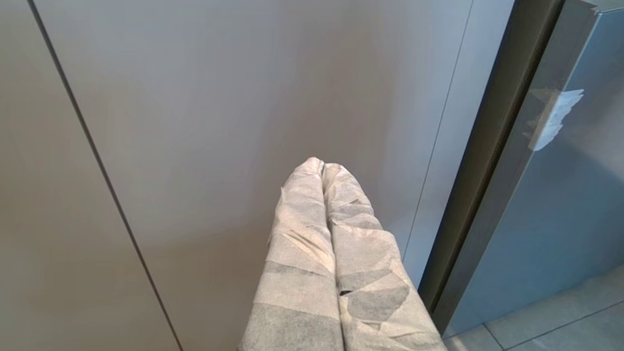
Q1. What's the range from the camera to the beige cabinet door located at 197,93?
A1. 42.9 centimetres.

Q2. Out of the point at 514,40 and the point at 538,239, which one is the farther away?
A2. The point at 538,239.

Q3. From where this photo was taken, how far away is the point at 359,87?
A3. 51.7 centimetres.

Q4. Need to know the nearer one: the point at 142,83 or the point at 489,160.
A4. The point at 142,83.

